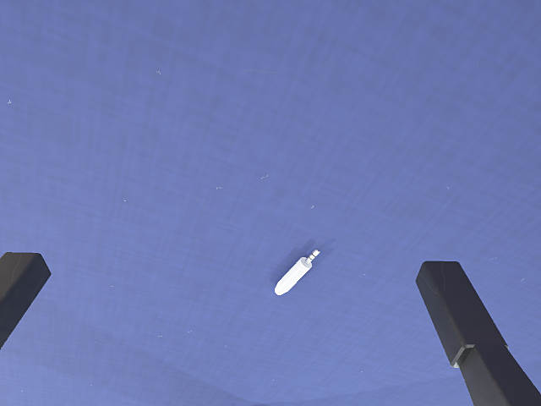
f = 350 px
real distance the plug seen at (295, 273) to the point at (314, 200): 0.057 m.
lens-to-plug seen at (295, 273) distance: 0.236 m.
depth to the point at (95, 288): 0.260 m.
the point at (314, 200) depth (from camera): 0.209 m.
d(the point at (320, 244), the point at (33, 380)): 0.334 m.
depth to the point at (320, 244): 0.231 m.
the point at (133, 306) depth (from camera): 0.274 m.
